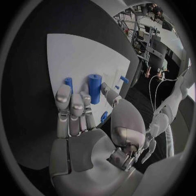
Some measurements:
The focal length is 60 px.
Figure out the depth difference between the blue cylinder at [94, 87] and the closer spot at [56, 82]
(Unit: cm) Answer in JSON. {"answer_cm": 3.9}
I need to know which is nearer the camera, the spot at [92, 97] or the spot at [127, 66]. Answer in JSON. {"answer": "spot at [92, 97]"}
Check whether the spot at [76, 58] lies at a greater depth than the spot at [123, 48]. Answer in JSON. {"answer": false}
Based on this photo, what's the distance between the spot at [123, 48] and the blue cylinder at [94, 87] in cm? Answer in JSON. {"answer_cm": 18.4}
